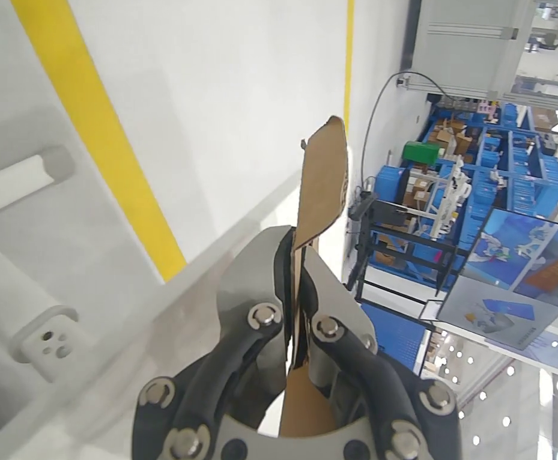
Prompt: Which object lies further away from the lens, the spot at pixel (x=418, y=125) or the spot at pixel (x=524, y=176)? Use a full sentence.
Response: Depth comparison of the spot at pixel (x=418, y=125) and the spot at pixel (x=524, y=176): the farther is the spot at pixel (x=418, y=125).

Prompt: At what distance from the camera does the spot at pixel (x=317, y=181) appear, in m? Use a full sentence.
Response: The spot at pixel (x=317, y=181) appears at a camera distance of 0.12 m.

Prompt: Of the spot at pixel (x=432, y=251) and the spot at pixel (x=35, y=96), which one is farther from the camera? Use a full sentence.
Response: Between the spot at pixel (x=35, y=96) and the spot at pixel (x=432, y=251), the greater distance from the camera belongs to the spot at pixel (x=432, y=251).

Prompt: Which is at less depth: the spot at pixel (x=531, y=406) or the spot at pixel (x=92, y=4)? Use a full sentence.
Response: Looking at the spot at pixel (x=531, y=406) and the spot at pixel (x=92, y=4), the camera sits closer to the spot at pixel (x=92, y=4).

